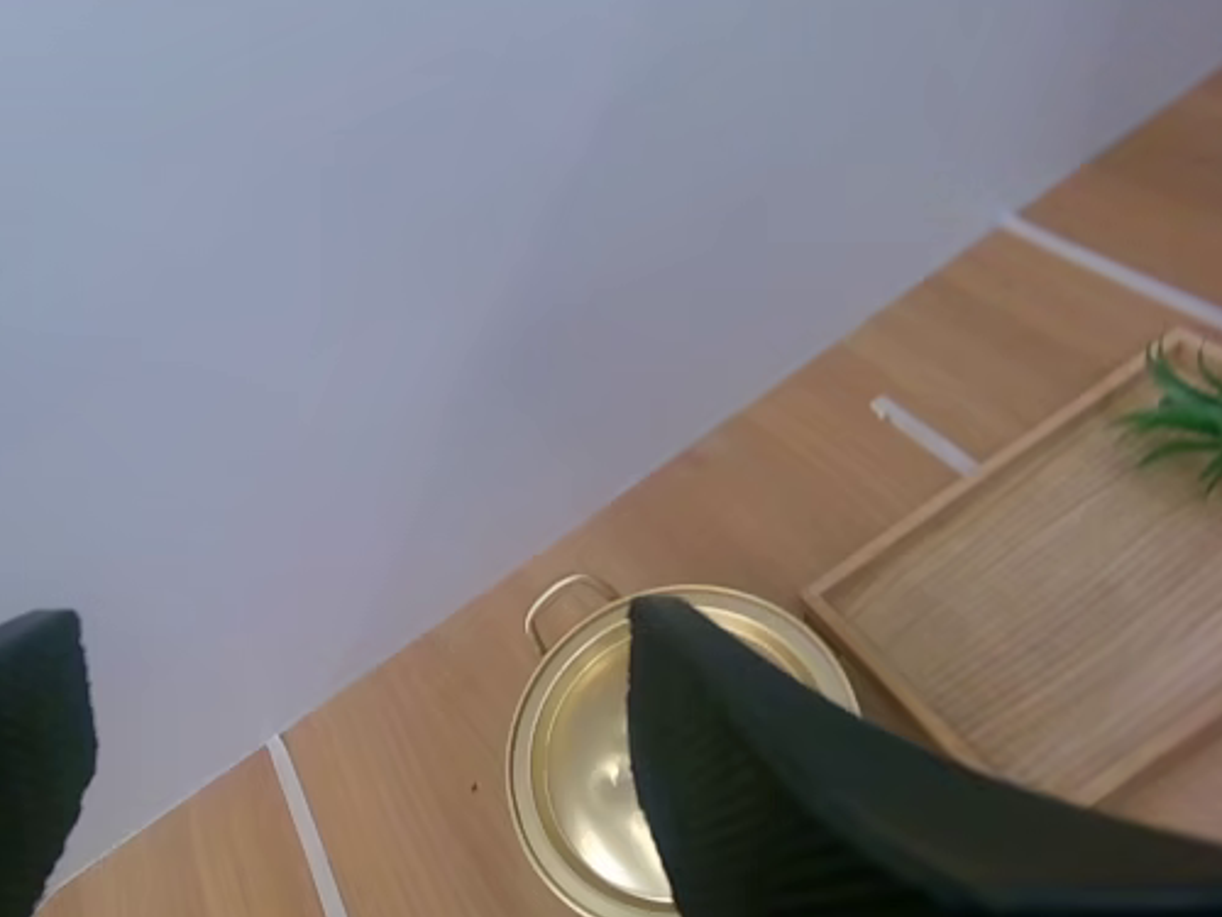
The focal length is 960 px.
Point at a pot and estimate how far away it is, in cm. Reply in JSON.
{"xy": [578, 815], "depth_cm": 44.8}
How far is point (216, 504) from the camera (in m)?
0.502
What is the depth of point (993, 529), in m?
0.510
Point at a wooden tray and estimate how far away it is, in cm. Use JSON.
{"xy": [1044, 615], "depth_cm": 47.2}
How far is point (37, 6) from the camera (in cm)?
34.1
